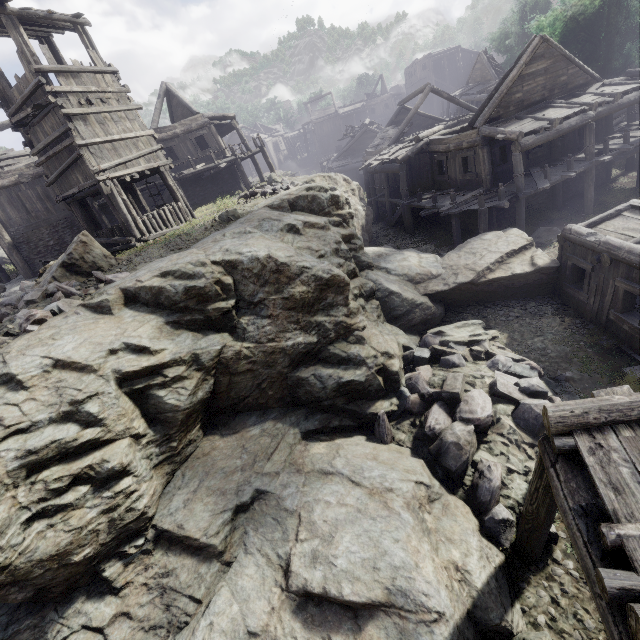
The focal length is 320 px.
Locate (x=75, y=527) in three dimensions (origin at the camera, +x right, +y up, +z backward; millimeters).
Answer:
(-4283, -3635, -5605)

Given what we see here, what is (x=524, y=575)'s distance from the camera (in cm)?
633

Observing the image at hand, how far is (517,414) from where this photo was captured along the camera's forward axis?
27.1 feet

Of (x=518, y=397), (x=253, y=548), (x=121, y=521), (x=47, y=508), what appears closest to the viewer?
(x=47, y=508)

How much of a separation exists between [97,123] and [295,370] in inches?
513

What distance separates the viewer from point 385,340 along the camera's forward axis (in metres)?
9.96

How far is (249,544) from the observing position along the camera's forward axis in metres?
6.82

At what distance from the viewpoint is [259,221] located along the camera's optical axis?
11508 mm

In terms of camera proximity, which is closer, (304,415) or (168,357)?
(168,357)

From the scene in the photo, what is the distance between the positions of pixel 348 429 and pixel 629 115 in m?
26.5

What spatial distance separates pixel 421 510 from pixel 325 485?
2119mm

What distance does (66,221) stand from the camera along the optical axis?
20.1 m

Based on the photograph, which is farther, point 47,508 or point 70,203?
point 70,203

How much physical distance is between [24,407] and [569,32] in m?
39.2

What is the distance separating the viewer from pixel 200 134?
22844mm

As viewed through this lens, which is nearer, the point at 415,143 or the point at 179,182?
the point at 415,143

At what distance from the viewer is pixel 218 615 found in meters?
5.81

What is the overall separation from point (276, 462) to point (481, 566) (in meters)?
4.67

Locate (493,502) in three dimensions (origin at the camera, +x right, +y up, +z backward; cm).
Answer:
(373, -392, -687)

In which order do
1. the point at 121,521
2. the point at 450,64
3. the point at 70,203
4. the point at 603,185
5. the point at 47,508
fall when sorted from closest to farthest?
the point at 47,508
the point at 121,521
the point at 70,203
the point at 603,185
the point at 450,64

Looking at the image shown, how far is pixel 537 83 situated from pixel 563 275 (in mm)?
12259

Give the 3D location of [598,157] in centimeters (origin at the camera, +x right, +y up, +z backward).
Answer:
(1456, 850, -1673)

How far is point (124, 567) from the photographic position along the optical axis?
628 centimetres
